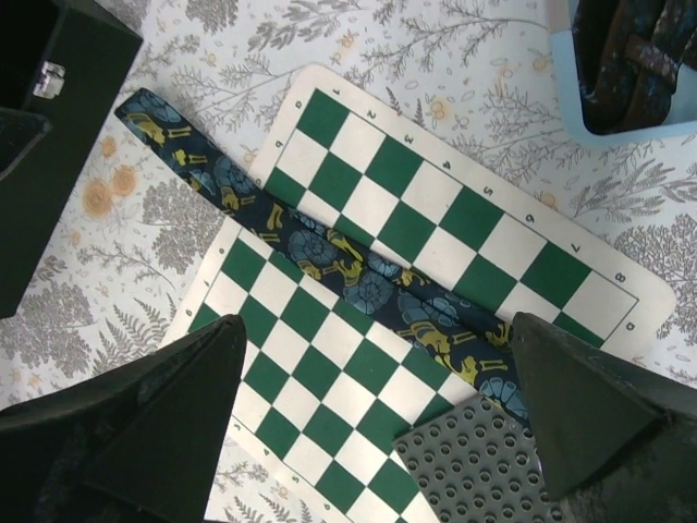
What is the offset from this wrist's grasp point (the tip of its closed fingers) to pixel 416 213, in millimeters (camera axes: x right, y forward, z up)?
(45, 222, 58)

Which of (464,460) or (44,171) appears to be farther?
(44,171)

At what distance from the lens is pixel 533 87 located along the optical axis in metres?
0.331

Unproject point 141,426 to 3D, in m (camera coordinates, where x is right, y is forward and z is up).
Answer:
(-0.038, 0.089, -0.031)

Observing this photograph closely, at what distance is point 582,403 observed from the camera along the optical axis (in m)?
0.096

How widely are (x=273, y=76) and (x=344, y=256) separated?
0.168 metres

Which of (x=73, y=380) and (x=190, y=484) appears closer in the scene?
(x=190, y=484)

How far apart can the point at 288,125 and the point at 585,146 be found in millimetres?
237

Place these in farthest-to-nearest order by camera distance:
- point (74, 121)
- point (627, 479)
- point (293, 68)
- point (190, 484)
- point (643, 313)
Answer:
point (74, 121)
point (293, 68)
point (643, 313)
point (190, 484)
point (627, 479)

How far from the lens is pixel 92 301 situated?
1.688 feet

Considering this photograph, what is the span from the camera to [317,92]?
15.52 inches

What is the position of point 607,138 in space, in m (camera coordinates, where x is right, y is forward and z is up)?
(0.139, 0.243, 0.066)

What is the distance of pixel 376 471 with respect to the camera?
40.3cm

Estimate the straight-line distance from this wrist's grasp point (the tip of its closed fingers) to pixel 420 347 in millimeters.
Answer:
223

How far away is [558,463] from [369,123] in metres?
0.315

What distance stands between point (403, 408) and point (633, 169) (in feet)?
0.823

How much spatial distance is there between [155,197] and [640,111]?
41.4 cm

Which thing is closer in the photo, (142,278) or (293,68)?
(293,68)

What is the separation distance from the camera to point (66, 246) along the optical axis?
0.522 metres

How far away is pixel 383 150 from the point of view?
0.377m

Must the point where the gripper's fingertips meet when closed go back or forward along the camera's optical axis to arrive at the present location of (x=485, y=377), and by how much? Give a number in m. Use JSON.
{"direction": "forward", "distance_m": 0.189}

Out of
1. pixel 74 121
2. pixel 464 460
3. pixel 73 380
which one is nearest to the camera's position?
pixel 464 460

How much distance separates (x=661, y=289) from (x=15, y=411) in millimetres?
353

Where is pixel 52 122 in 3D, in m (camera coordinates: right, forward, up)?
(-0.268, 0.445, 0.126)

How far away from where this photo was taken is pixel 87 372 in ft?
1.728

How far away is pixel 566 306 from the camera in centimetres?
33.3

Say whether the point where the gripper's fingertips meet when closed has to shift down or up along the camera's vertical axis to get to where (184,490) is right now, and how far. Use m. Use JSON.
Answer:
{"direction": "down", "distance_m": 0.032}
